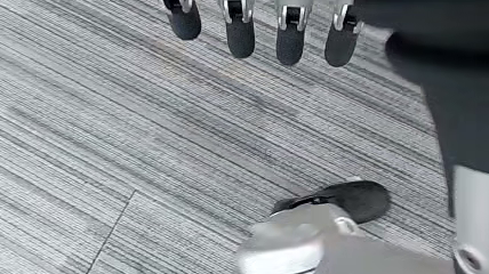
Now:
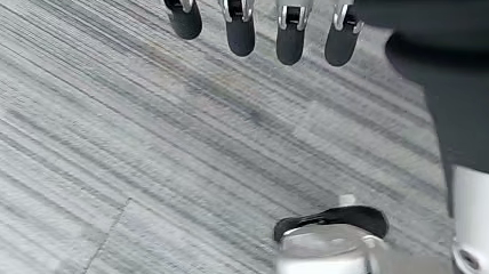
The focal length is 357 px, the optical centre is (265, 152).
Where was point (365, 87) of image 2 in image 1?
[366, 69]
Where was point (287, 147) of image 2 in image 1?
[292, 132]
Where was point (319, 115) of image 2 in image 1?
[322, 98]
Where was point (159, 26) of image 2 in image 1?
[159, 19]
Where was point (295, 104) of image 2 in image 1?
[298, 89]
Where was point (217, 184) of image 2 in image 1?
[223, 172]
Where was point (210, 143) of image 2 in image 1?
[214, 131]
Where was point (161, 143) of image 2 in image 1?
[165, 133]
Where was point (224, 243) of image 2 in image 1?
[232, 231]
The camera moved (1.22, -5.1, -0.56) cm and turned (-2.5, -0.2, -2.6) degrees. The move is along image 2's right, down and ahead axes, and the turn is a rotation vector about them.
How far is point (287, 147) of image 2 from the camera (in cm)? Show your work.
In image 1: (292, 132)
Lens distortion: small
With the camera's turn undone = (292, 132) rotated by (2.5, 0.2, 2.6) degrees = (295, 118)
Parallax in y = 118 - 147 = -29 px
Pixels from centre = 118 - 152 = -34 px
Depth = (focal length · move down - pixels from centre · move ahead) / parallax = (357 · (-5.1) - (-34) · (-0.56)) / (-29) = (-1820.7 - 19.04) / (-29) = -1839.74 / (-29) = 63.4 cm
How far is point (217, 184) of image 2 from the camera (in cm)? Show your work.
In image 1: (223, 172)
Lens distortion: small
With the camera's turn undone = (223, 172) rotated by (2.5, 0.2, 2.6) degrees = (224, 155)
Parallax in y = 155 - 184 = -29 px
Pixels from centre = 155 - 152 = 3 px
Depth = (focal length · move down - pixels from centre · move ahead) / parallax = (357 · (-5.1) - 3 · (-0.56)) / (-29) = (-1820.7 - (-1.68)) / (-29) = -1819.02 / (-29) = 62.7 cm
